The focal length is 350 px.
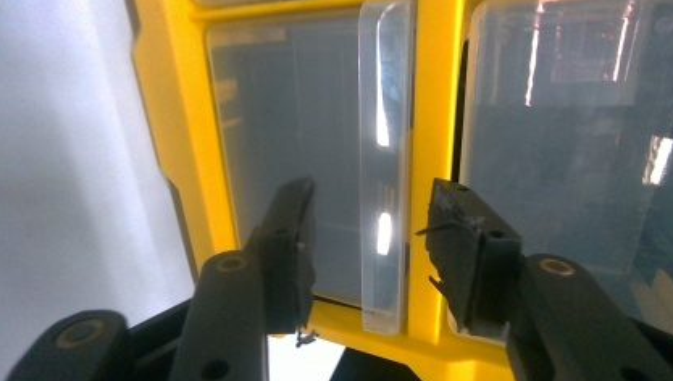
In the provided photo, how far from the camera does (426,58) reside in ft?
0.32

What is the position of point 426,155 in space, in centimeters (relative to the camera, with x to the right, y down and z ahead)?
(2.8, -1.1, 10.9)

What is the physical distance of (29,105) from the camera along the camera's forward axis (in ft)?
0.35

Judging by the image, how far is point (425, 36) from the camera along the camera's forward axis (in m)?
0.10

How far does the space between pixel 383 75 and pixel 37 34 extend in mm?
107

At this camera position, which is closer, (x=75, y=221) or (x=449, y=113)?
(x=449, y=113)

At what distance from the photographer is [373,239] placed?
121 millimetres

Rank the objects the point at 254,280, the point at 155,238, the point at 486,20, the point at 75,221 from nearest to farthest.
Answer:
the point at 254,280, the point at 486,20, the point at 75,221, the point at 155,238

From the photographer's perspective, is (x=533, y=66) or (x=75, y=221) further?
(x=75, y=221)

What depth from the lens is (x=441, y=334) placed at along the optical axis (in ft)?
0.43

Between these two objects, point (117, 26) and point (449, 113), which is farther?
point (117, 26)

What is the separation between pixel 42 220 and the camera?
0.12 meters

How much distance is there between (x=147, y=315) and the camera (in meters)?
0.16

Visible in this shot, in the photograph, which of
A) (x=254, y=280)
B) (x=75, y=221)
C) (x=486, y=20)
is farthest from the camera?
(x=75, y=221)

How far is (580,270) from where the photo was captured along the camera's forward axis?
0.221 feet

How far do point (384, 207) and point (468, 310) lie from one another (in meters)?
0.05

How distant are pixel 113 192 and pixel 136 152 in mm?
18

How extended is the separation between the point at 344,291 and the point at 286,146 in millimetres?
63

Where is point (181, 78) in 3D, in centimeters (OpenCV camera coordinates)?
(-5.7, -4.2, 12.9)

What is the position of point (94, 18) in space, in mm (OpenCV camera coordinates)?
(-84, -60, 121)

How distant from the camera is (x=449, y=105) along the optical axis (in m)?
0.10

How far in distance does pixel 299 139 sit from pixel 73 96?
78mm
